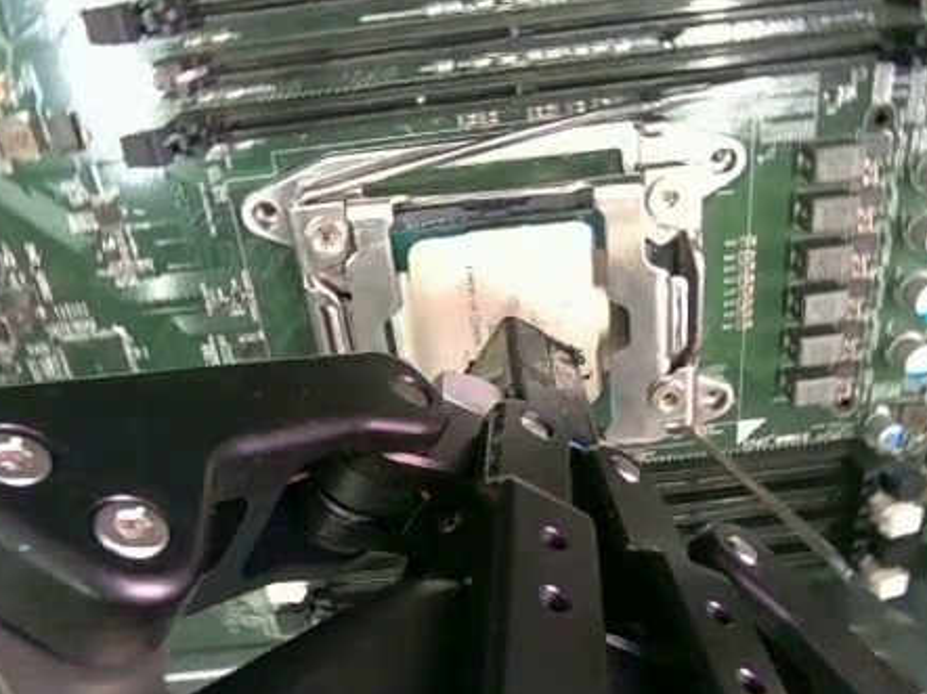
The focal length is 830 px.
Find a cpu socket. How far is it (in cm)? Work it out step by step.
Position in the image: (563, 227)
Endpoints: (301, 264), (701, 285)
Apparent span = √((701 - 301)² + (285 - 264)²) = 401 px
Physical span ≈ 8.5 cm
Distance = focal length × physical span / apparent span = 830 × 8.5 / 401 = 17.6 cm
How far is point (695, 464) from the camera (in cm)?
20.6
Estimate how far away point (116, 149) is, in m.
0.17
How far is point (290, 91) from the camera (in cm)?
15.9
